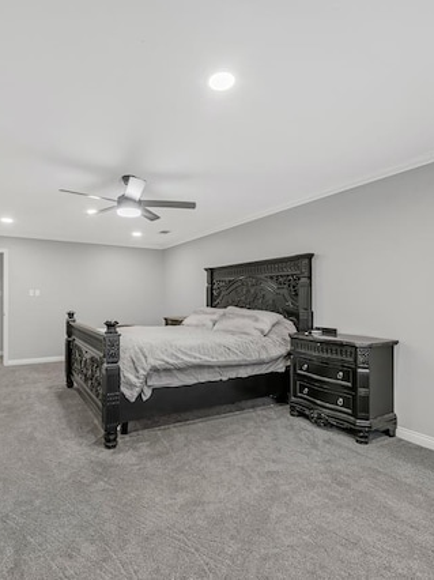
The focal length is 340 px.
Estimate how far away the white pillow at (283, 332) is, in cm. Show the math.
Edges: (285, 318), (271, 339)
True size ~ 29.6 cm
Apparent size = sqrt((285 - 271)**2 + (339 - 318)**2) = 25 px
Distance = focal length * true size / apparent size = 340 * 29.6 / 25 = 402.6 cm
